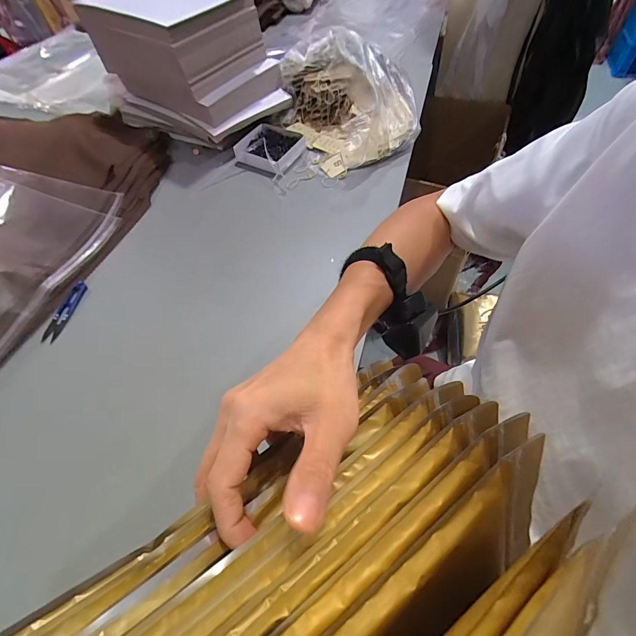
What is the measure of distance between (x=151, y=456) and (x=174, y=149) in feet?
1.972

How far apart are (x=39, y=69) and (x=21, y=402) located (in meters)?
1.180

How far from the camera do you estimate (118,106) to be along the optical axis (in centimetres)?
80.4

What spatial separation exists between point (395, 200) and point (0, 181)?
664mm

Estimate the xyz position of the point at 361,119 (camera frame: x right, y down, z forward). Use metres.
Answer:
(0.075, -0.343, 0.632)

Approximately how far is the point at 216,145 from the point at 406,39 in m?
0.740

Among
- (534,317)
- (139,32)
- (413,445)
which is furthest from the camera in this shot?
(139,32)

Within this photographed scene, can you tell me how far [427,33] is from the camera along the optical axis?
3.542ft

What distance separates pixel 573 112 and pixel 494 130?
0.206 m

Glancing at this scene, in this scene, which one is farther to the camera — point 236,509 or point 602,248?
point 602,248

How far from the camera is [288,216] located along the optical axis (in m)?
0.627

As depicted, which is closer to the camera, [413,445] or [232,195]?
[413,445]

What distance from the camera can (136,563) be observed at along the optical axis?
0.202 meters

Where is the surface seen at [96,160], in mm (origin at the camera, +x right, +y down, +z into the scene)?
(-404, -288, 667)

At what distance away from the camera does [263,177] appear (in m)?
0.680

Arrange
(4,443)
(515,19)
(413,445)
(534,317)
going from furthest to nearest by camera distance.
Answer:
(515,19) > (4,443) > (534,317) > (413,445)

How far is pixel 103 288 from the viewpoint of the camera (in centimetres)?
55.6

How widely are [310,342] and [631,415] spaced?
0.207m

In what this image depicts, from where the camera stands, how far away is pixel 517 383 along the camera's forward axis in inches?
13.06

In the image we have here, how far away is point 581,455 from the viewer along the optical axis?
0.916ft

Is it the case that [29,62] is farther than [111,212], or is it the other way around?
[29,62]

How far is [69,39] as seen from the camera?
99.6cm

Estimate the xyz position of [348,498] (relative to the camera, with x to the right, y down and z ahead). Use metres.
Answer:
(0.017, 0.102, 0.206)
